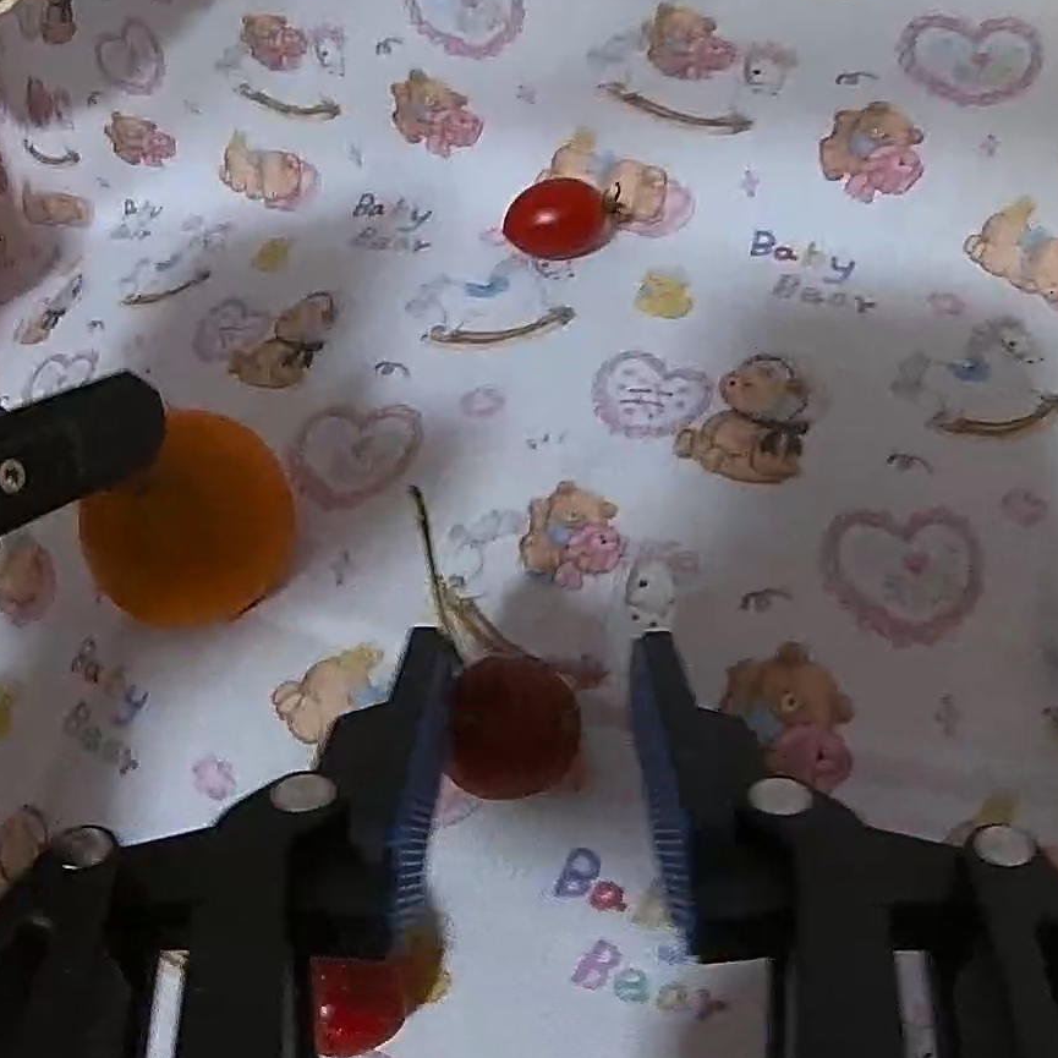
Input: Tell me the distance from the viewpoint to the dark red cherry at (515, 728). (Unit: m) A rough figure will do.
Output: 0.11 m
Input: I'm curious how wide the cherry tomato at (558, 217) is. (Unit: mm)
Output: 27 mm
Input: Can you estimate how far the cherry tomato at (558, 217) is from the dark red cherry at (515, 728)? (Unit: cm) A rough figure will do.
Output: 14 cm
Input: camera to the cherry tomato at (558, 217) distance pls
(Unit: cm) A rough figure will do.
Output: 20 cm
